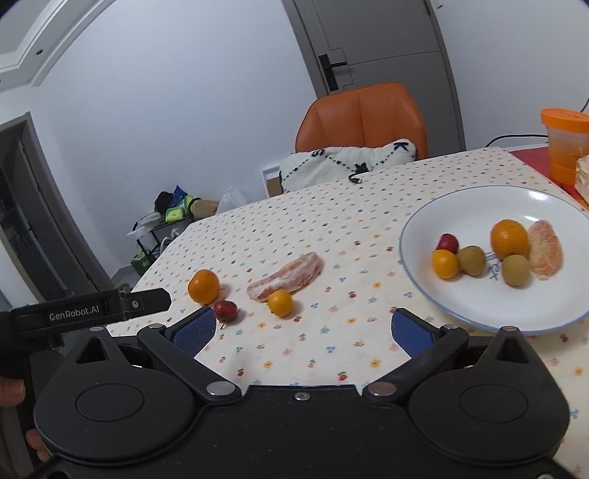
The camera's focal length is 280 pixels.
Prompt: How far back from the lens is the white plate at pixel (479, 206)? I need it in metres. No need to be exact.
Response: Roughly 0.26 m.

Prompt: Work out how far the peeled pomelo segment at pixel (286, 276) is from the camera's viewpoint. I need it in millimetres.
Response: Roughly 279 mm.

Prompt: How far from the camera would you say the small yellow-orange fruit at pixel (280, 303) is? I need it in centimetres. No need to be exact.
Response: Roughly 25 cm.

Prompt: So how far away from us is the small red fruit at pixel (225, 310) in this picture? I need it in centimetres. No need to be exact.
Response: Roughly 26 cm.

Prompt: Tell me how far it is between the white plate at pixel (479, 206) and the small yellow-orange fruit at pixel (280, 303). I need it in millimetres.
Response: Roughly 235 mm.

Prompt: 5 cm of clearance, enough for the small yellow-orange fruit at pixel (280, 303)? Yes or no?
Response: Yes.

